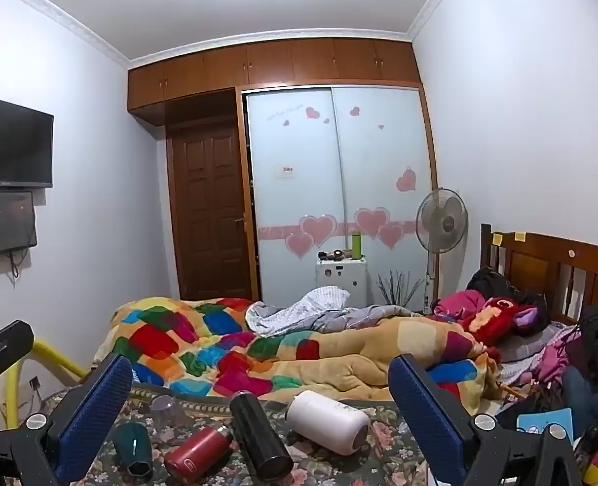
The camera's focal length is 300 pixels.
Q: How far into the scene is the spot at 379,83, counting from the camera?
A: About 2.25 m
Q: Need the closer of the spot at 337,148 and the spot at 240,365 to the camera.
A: The spot at 240,365
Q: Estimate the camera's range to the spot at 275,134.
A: About 2.33 m
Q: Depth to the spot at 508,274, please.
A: About 1.33 m
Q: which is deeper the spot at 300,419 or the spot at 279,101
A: The spot at 279,101
